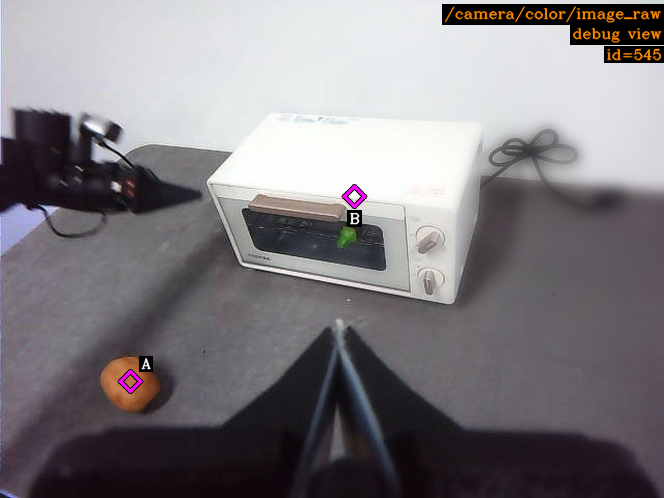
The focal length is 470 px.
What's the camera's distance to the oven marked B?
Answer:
~600 millimetres
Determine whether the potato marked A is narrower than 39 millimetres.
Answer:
No
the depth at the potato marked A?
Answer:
~617 millimetres
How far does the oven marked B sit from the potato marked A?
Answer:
~381 millimetres
